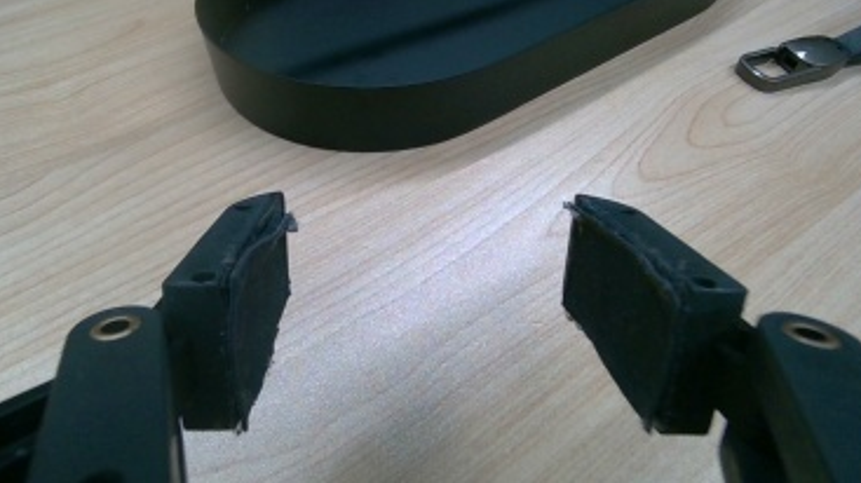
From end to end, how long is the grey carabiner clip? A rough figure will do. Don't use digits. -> four centimetres
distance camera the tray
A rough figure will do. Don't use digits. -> twenty-five centimetres
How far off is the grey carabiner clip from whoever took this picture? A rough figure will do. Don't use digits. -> twenty-one centimetres
